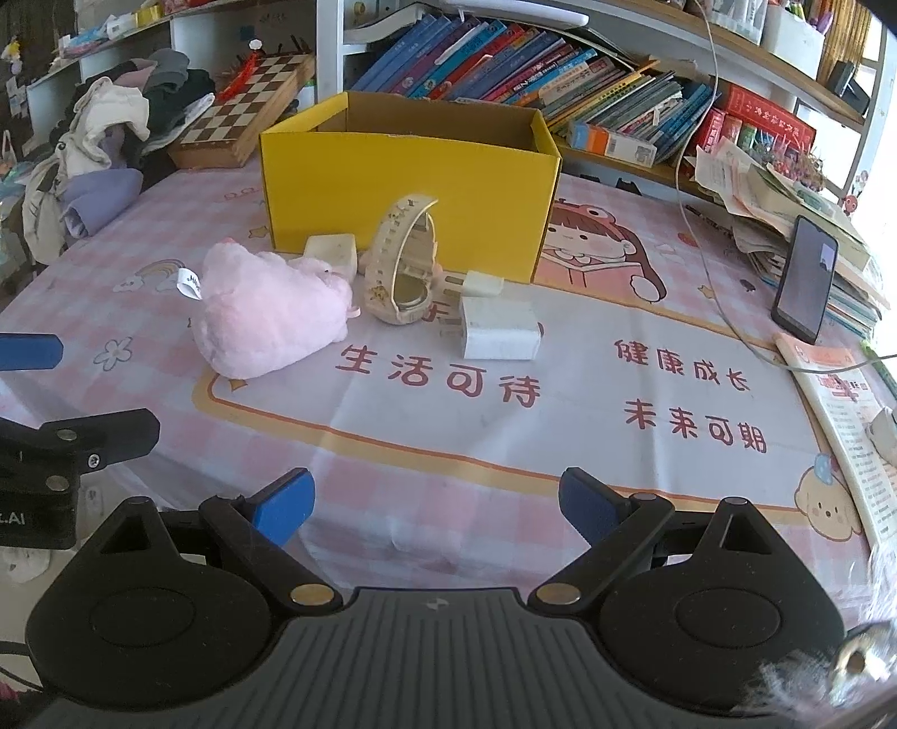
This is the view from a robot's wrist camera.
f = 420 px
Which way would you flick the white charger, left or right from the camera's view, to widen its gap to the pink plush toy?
right
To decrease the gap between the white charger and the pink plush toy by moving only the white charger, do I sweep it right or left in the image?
left
